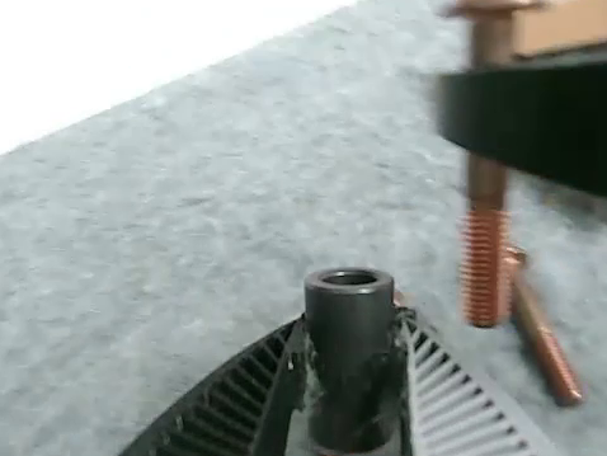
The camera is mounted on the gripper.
[INFO] the black sleeve seen at column 347, row 353-pixel column 100, row 64 closer to camera: the black sleeve seen at column 347, row 353
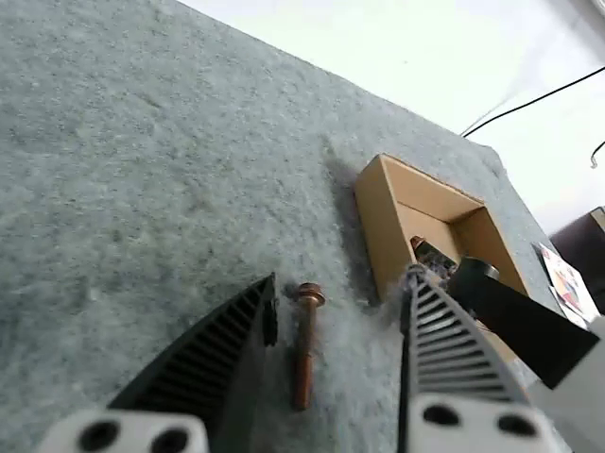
[INFO] the bolt seen at column 304, row 344-pixel column 485, row 273 closer to camera: pixel column 485, row 273
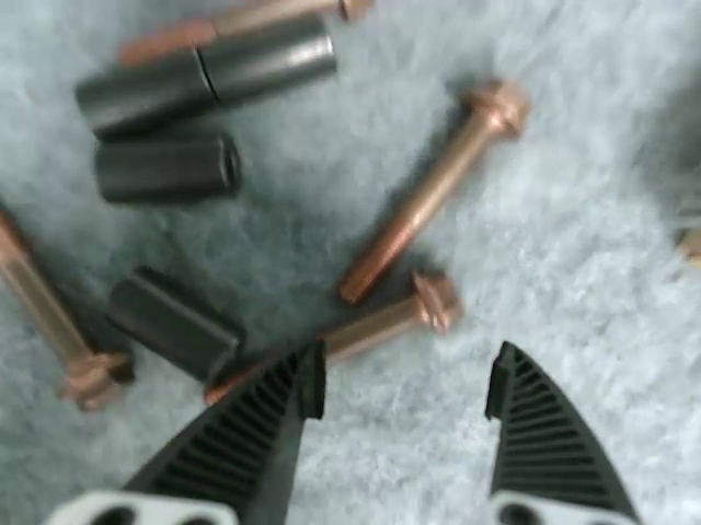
[INFO] pixel column 371, row 127-pixel column 309, row 378 closer to camera: pixel column 309, row 378
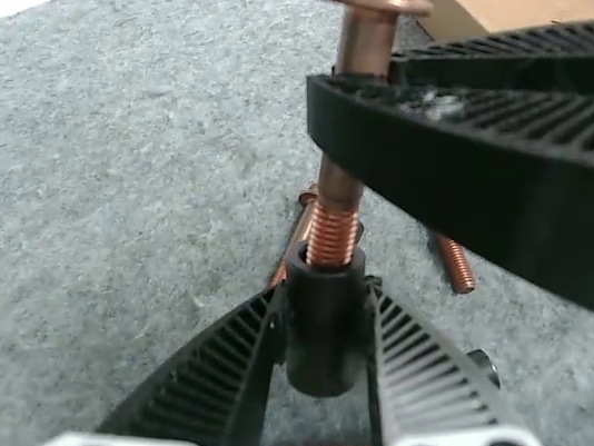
[INFO] pixel column 398, row 149-the black sleeve seen at column 323, row 340 closer to camera: pixel column 398, row 149
